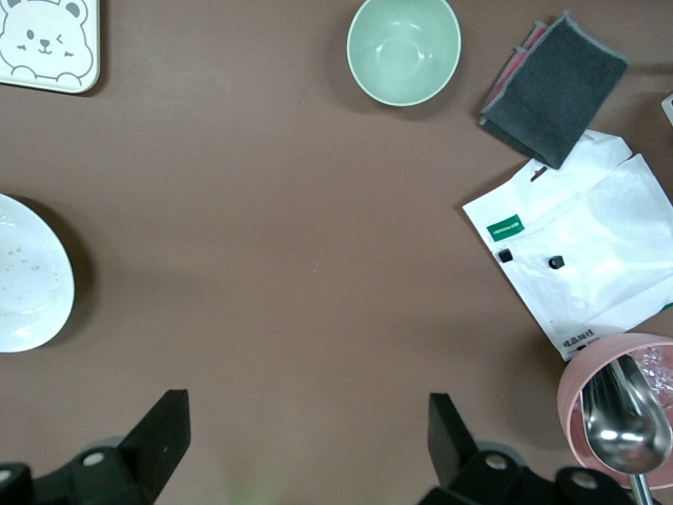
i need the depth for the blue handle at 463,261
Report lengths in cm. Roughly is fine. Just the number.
Blue handle not visible.
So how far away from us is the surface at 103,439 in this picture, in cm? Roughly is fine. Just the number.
62
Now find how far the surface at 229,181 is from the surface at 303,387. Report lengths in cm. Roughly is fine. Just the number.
31
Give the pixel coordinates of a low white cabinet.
Not found.
